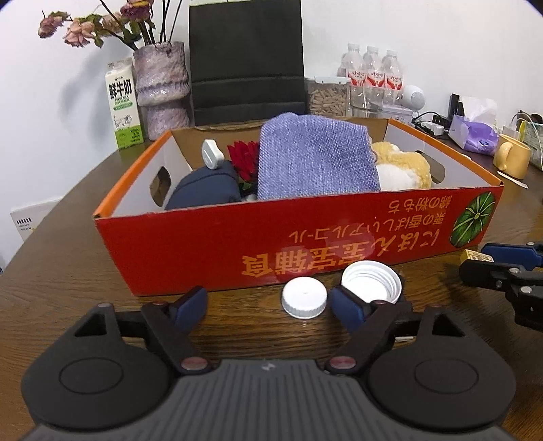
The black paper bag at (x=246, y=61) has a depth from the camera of 462 mm.
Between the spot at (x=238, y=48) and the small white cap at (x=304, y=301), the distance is 530 mm.
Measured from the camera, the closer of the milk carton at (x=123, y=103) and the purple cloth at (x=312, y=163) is the purple cloth.
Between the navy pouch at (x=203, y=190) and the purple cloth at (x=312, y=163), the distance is 89 mm.
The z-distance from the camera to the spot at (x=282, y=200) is 129 mm.
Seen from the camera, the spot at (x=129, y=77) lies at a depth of 458 mm.
